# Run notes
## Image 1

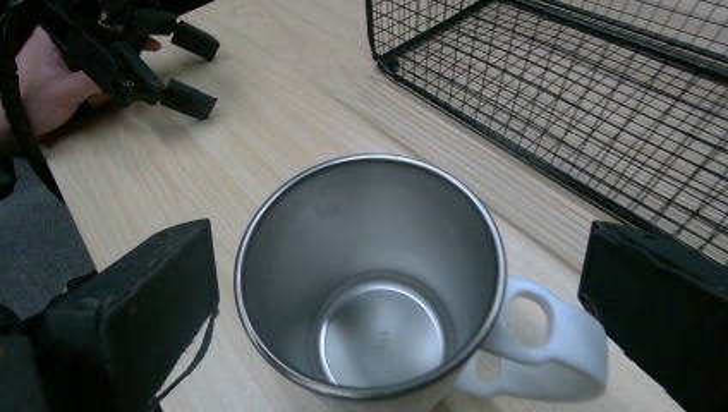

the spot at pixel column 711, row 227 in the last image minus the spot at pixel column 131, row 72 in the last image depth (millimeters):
-64
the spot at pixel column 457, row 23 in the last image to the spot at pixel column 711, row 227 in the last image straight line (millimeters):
283
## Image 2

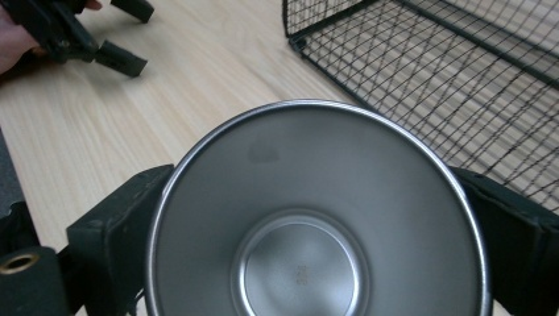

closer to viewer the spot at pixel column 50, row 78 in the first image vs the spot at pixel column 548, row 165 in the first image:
spot at pixel column 548, row 165 in the first image
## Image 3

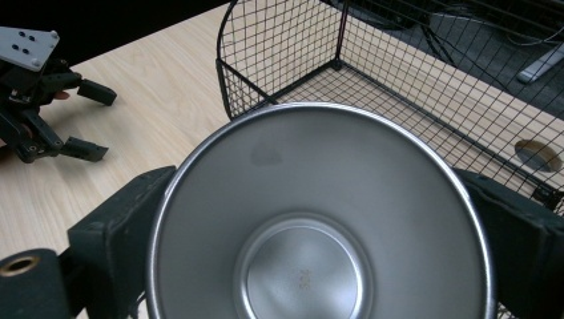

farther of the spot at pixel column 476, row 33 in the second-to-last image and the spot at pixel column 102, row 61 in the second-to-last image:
spot at pixel column 476, row 33 in the second-to-last image
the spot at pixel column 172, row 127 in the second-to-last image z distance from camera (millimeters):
259
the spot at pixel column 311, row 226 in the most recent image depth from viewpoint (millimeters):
93
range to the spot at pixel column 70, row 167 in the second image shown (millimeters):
237
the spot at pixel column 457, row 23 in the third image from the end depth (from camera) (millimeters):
386
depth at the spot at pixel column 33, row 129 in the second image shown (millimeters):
260
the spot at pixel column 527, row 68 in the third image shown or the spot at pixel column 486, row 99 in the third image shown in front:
spot at pixel column 486, row 99 in the third image shown
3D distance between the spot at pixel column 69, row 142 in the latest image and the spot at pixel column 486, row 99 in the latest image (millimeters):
517
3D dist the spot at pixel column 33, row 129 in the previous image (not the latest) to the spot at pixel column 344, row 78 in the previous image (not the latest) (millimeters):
295
